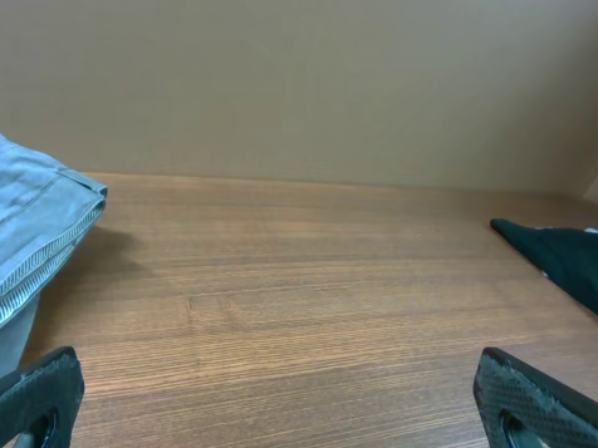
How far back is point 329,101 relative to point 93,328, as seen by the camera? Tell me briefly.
The range offset of point 329,101 beyond point 93,328 is 30.6 cm.
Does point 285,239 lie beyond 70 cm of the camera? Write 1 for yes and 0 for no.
0
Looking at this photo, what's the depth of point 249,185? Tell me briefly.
Point 249,185 appears at a camera distance of 62.6 cm.
